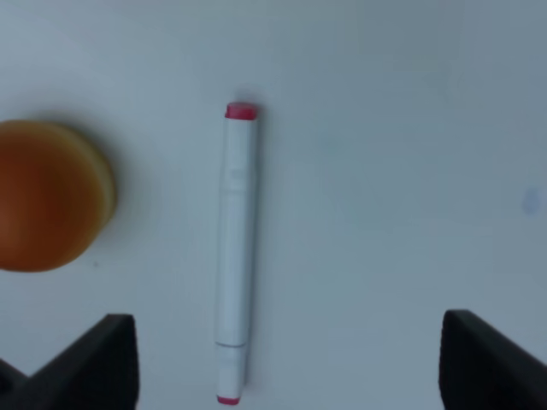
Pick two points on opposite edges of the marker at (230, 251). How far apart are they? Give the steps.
Real size ≈ 1.8 cm
Opposite edges: (217, 251), (254, 253)
Size in pixels = √((254 - 217)² + (253 - 251)²) = 37 px
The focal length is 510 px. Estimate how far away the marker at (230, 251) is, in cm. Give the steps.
Depth = focal length · real size / size in pixels = 510 · 1.8 / 37 = 24.8 cm
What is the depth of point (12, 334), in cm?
28.3
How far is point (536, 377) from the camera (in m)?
0.087
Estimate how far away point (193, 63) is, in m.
0.226
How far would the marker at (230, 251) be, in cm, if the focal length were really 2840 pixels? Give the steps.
Depth = focal length · real size / size in pixels = 2840 · 1.8 / 37 = 138.2 cm
